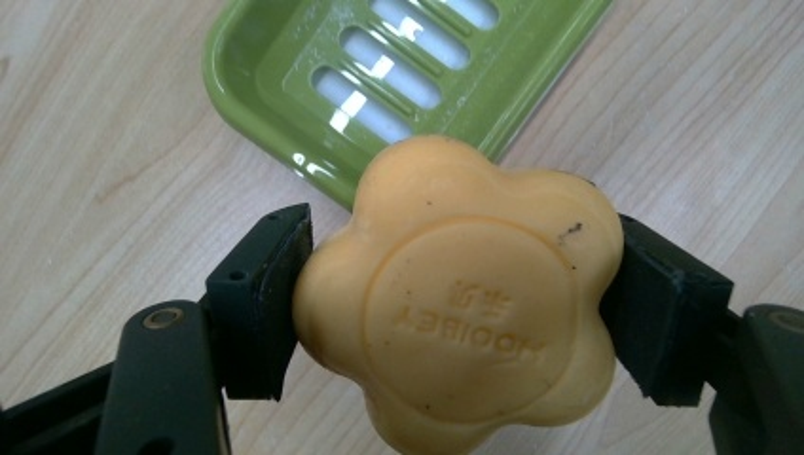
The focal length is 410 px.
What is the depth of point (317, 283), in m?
0.065
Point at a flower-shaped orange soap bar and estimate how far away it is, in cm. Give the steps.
Pixel: (450, 289)
Opposite edges: (297, 286), (596, 306)
Size in the image = sqrt((596 - 297)^2 + (306 - 286)^2) = 300 px
Actual size ≈ 4.8 cm
Depth = focal length * actual size / size in the image = 410 * 4.8 / 300 = 6.6 cm
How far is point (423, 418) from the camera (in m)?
0.068
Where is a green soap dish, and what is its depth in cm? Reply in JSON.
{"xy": [338, 76], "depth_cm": 14.4}
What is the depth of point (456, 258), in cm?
5.9
